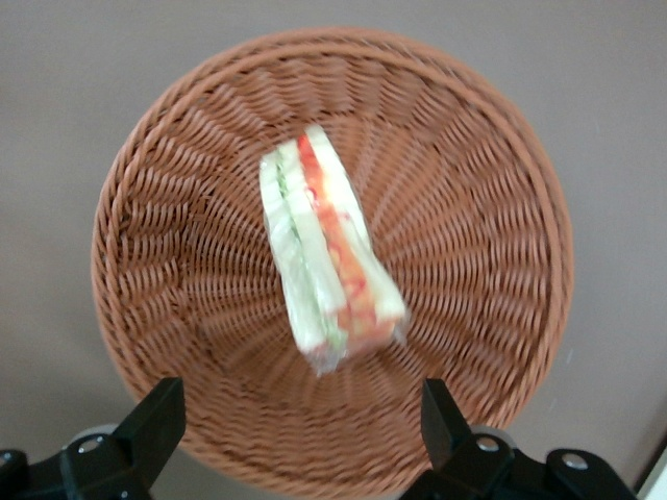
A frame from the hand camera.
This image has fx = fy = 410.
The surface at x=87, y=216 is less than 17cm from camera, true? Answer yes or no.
no
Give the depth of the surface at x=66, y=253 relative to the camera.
29.8cm
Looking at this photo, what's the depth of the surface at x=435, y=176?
27.7cm
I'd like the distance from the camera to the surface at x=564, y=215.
23.6cm
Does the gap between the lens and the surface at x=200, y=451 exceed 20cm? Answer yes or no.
yes
